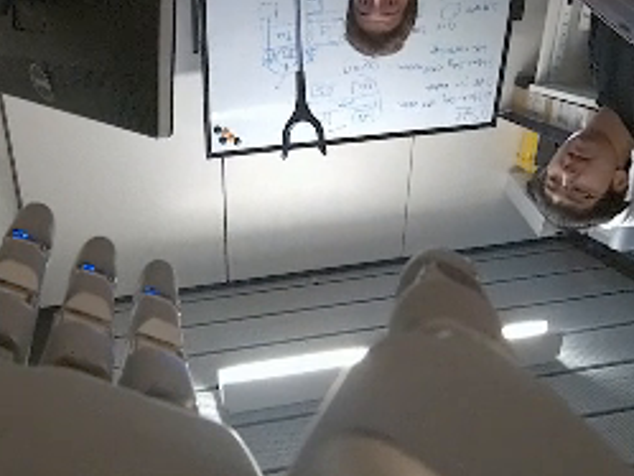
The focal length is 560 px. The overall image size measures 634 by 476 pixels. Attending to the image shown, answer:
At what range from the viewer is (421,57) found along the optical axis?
225.2cm

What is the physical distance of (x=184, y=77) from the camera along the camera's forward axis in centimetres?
219.0

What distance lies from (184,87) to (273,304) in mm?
940

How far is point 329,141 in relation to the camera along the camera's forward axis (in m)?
2.25

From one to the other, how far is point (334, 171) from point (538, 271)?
102.3 centimetres

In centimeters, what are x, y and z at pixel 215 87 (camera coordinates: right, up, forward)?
(-38.1, 50.7, 202.1)

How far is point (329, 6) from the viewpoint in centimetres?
206.0

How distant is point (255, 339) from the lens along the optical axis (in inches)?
89.78

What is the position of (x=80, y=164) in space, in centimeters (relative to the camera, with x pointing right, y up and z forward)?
(-98.1, 28.5, 217.7)

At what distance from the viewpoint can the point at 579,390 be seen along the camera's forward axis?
218.3 centimetres

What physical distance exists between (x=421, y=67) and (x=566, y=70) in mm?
671

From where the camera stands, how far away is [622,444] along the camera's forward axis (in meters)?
1.98

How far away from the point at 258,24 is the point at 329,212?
919 millimetres

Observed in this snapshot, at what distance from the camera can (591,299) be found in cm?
268.4

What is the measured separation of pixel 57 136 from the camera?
2.10 meters

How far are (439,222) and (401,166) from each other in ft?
1.15

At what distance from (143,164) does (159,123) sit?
1584 mm

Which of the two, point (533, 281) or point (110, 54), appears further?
point (533, 281)

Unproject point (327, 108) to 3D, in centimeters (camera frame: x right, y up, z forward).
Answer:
(1.7, 45.4, 219.6)

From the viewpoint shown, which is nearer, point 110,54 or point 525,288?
point 110,54
